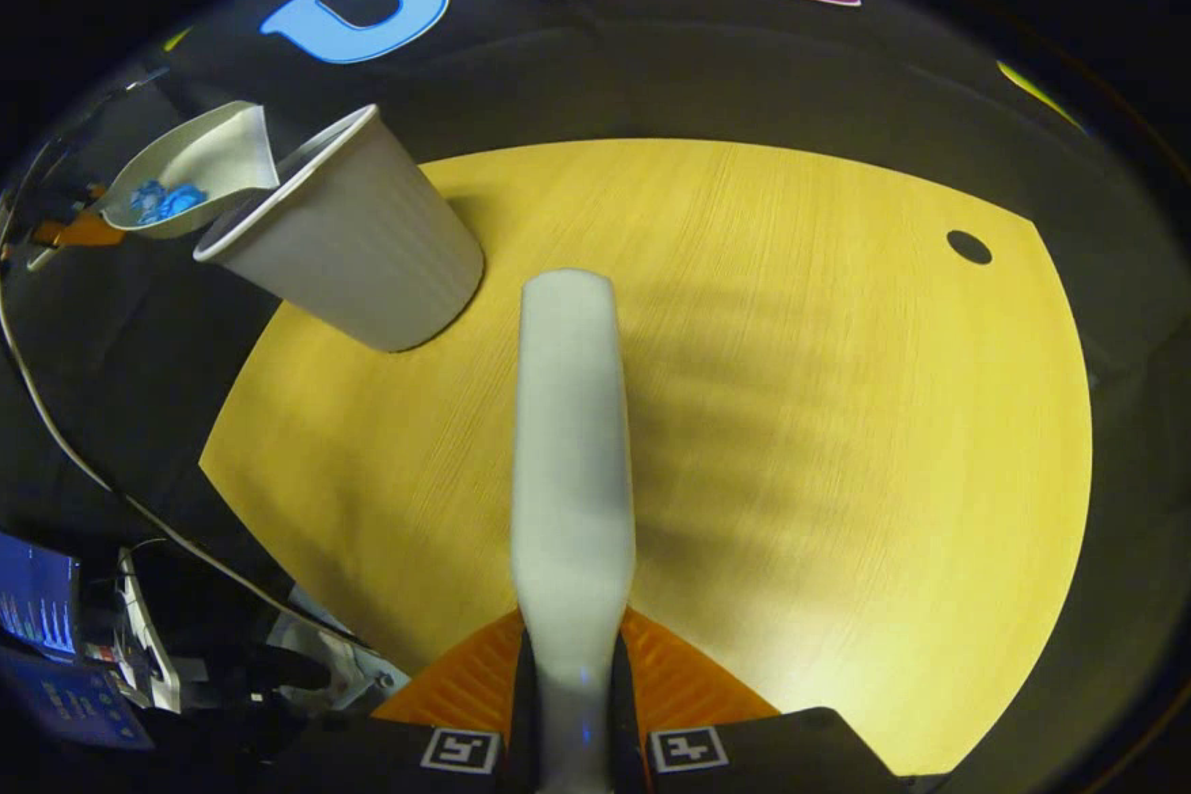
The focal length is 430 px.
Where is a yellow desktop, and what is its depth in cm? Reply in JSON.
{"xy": [805, 398], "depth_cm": 23.9}
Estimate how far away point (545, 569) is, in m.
0.10
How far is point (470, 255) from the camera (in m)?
0.31
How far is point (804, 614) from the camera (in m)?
0.21
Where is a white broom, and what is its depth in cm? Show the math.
Location: (571, 479)
Opposite edges: (516, 597), (628, 597)
Apparent span = 628 − 516 = 112 px
Real span ≈ 2.6 cm
Depth = focal length × real span / apparent span = 430 × 2.6 / 112 = 10.0 cm
